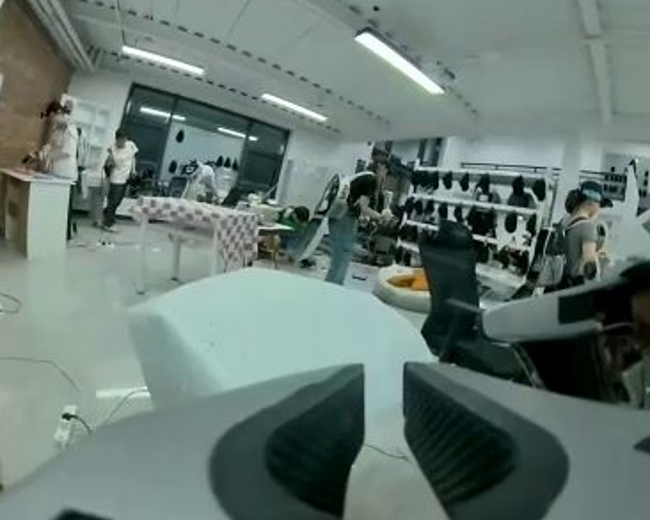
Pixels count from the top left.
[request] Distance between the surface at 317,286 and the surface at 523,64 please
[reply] 300 centimeters.
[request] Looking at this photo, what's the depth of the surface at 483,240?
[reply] 283 centimeters.
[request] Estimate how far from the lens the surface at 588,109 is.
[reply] 193 centimeters.
